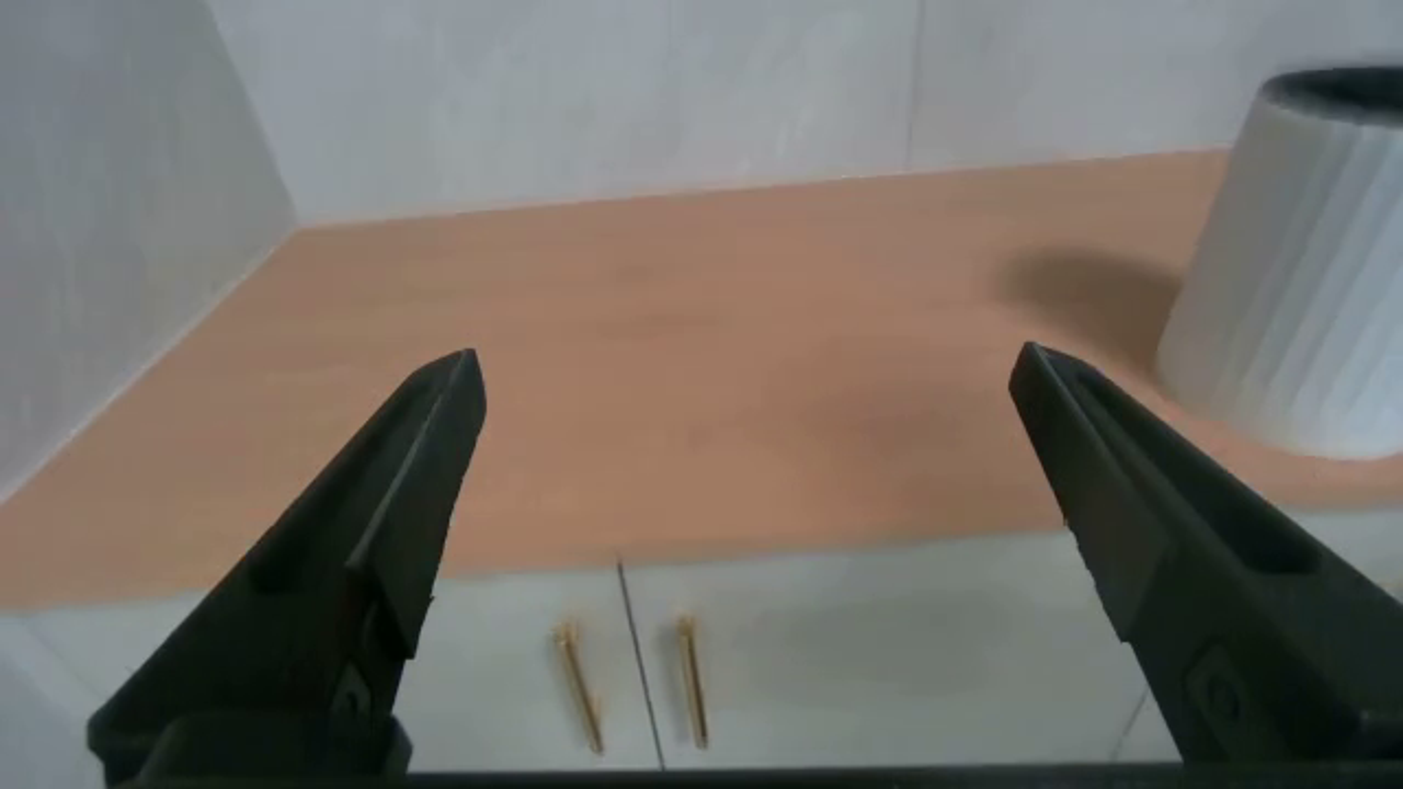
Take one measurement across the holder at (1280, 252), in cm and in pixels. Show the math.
Actual span ≈ 22.1 cm
Endpoints: (1280, 75), (1280, 446)
Span in the image = 446 − 75 = 371 px
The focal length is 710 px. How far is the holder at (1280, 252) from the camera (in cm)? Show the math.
Distance from the camera = focal length × actual span ÷ span in the image = 710 × 22.1 ÷ 371 = 42.3 cm
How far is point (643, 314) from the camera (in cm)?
64.7
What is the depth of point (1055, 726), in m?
0.606
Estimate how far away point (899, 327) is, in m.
0.594
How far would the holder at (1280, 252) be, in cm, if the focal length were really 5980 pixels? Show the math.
Distance from the camera = focal length × actual span ÷ span in the image = 5980 × 22.1 ÷ 371 = 356.2 cm
